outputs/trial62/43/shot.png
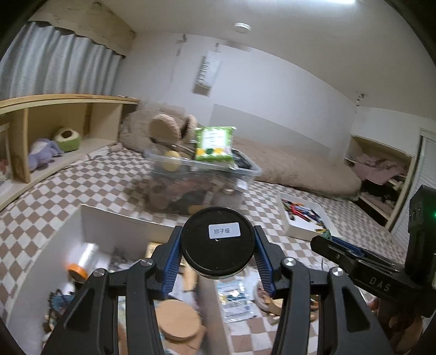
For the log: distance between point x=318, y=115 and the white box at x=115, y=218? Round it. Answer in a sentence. Measured in 3D, the distance from point x=318, y=115 to the white box at x=115, y=218 is 162 cm.
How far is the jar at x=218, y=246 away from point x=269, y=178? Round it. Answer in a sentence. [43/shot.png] distance from the jar at x=218, y=246 to point x=269, y=178 is roughly 100 cm
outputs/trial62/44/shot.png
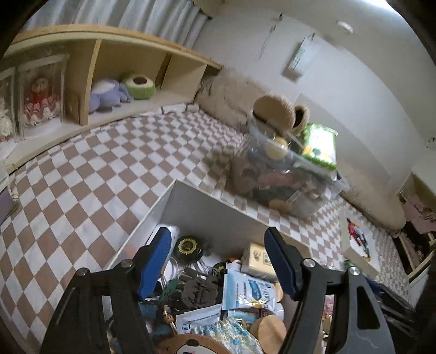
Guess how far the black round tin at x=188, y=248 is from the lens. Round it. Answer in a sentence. The black round tin at x=188, y=248 sits 25 cm from the camera.
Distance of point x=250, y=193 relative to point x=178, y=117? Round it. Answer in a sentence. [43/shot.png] The real-world distance between point x=178, y=117 and point x=250, y=193 is approximately 72 cm.
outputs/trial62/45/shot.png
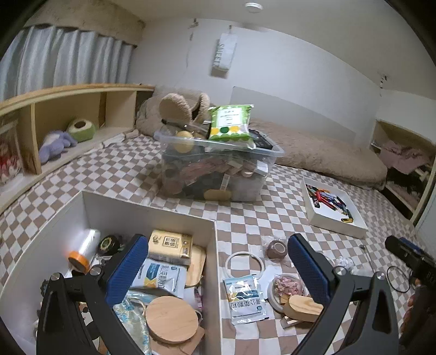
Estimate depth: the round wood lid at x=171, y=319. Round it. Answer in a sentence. Measured from the camera, the round wood lid at x=171, y=319 is 15 cm away.
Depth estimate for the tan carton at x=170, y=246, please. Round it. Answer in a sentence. The tan carton at x=170, y=246 appears at a camera distance of 25 cm.
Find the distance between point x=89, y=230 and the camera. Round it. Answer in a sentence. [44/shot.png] Point x=89, y=230 has a depth from the camera of 21 cm.
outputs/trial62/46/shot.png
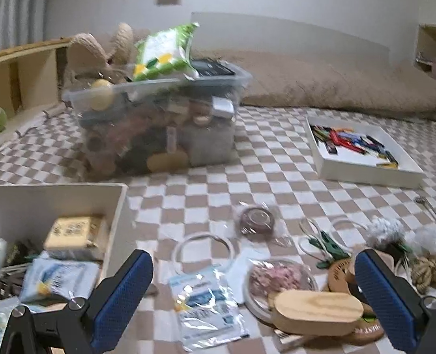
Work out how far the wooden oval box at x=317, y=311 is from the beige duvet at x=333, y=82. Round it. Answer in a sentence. The Euclidean distance from the wooden oval box at x=317, y=311 to the beige duvet at x=333, y=82 measures 93 cm.
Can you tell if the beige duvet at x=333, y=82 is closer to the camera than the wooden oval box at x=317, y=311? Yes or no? no
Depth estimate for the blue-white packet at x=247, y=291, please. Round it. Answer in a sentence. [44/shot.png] The distance between the camera and the blue-white packet at x=247, y=291 comes out to 20 cm.
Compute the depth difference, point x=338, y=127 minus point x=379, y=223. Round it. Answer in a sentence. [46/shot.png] Point x=338, y=127 is more remote from the camera than point x=379, y=223 by 43 cm.
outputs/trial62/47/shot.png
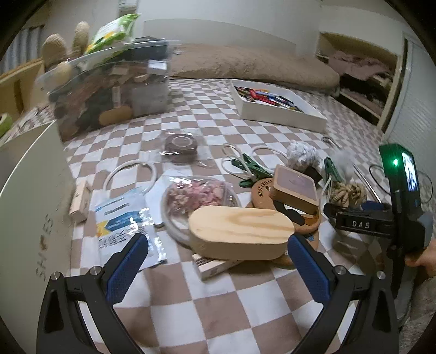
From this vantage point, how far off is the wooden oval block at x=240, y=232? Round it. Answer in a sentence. The image puts the wooden oval block at x=240, y=232 at a depth of 13 cm.
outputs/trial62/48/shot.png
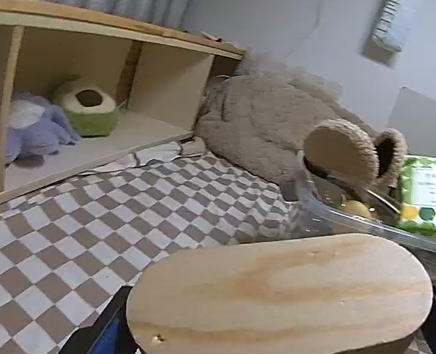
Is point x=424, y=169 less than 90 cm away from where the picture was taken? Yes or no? yes
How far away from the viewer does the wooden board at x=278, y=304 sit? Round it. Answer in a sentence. The wooden board at x=278, y=304 lies at roughly 9 cm from the camera.
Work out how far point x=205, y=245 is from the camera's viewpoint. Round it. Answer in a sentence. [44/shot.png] The distance from the camera to point x=205, y=245 is 28 cm.
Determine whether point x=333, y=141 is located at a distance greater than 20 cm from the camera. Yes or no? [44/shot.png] yes
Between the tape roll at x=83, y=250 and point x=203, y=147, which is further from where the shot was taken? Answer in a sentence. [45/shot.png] Between point x=203, y=147 and the tape roll at x=83, y=250, the one lying at greater depth is point x=203, y=147.
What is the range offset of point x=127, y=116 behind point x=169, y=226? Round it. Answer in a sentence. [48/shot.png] The distance from the camera to point x=127, y=116 minus the distance to point x=169, y=226 comes out to 45 cm.
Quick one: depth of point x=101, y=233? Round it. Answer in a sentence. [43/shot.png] Judging by eye, point x=101, y=233 is 27 cm from the camera.
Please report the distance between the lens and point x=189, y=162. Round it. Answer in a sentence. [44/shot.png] Looking through the camera, point x=189, y=162 is about 49 cm away.
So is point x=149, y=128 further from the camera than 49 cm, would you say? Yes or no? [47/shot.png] no
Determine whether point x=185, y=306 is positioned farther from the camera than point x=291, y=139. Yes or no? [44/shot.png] no
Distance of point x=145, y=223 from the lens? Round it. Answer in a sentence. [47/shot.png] The depth at point x=145, y=223 is 16 cm.
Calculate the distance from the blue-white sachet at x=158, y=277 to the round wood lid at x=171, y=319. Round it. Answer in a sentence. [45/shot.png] Measured point to point, the blue-white sachet at x=158, y=277 and the round wood lid at x=171, y=319 are 7 cm apart.
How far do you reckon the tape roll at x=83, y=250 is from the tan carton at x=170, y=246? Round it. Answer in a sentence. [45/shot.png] From the tape roll at x=83, y=250 to the tan carton at x=170, y=246 it is 17 cm.
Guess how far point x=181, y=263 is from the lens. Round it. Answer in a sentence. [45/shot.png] Point x=181, y=263 is at a depth of 25 cm.
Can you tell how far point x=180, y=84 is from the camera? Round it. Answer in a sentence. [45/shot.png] The distance between the camera and point x=180, y=84 comes out to 108 cm.
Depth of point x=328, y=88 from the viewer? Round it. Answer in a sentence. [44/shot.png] The camera is separated from point x=328, y=88 by 84 cm.
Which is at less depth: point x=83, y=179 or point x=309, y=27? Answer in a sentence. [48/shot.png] Of point x=83, y=179 and point x=309, y=27, nearest the camera position is point x=83, y=179.
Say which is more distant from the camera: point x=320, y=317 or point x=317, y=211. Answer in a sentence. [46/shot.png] When point x=320, y=317 and point x=317, y=211 are compared by camera distance, the farther is point x=317, y=211.
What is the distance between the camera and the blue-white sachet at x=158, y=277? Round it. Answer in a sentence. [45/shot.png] The blue-white sachet at x=158, y=277 sits 20 cm from the camera.
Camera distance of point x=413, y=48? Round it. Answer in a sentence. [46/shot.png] The z-distance from the camera to point x=413, y=48 is 102 cm.
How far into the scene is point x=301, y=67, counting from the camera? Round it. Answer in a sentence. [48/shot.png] From where the picture was taken, point x=301, y=67 is about 127 cm away.
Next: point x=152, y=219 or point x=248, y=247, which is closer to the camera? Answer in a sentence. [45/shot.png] In the depth comparison of point x=152, y=219 and point x=248, y=247, the closer one is point x=152, y=219.
